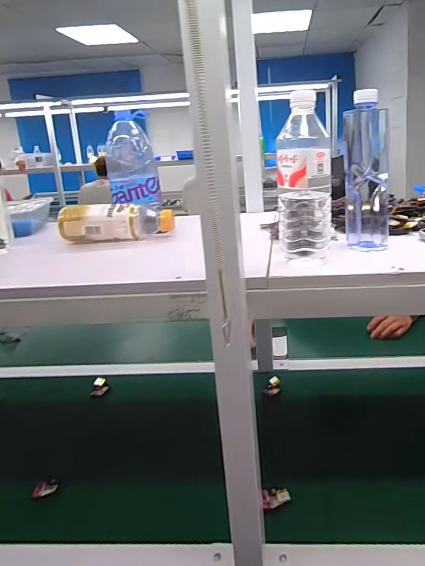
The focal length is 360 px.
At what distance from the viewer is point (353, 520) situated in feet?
2.21

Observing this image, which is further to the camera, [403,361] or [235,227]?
[403,361]

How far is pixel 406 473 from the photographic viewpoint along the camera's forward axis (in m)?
1.29

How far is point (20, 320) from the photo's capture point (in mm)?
1469

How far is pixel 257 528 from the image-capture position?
556 millimetres

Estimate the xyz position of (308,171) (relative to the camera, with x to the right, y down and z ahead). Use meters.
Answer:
(0.118, -0.139, 0.409)

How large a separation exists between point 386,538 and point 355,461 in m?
0.68

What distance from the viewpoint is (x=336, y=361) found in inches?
37.36

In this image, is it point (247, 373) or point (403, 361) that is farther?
point (403, 361)

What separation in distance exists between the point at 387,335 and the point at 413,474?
1.959 feet

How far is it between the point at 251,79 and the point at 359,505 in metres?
0.85

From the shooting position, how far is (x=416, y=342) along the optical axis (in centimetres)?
98.0

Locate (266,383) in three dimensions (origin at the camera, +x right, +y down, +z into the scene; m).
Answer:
(0.139, 0.222, 0.915)

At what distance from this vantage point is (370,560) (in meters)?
0.58

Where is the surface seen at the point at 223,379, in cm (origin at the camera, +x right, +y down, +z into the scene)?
(2.0, 10.8, 47.6)

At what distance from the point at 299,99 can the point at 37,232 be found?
649mm

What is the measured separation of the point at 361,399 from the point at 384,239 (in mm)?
1012

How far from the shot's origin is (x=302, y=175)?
0.41 m

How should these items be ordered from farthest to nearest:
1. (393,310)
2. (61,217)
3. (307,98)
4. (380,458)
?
(380,458) > (393,310) > (61,217) > (307,98)

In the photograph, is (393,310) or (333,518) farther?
(393,310)

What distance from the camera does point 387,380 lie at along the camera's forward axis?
1341 millimetres

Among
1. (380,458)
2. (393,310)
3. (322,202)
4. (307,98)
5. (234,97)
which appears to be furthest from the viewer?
(380,458)

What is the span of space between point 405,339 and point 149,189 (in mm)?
807
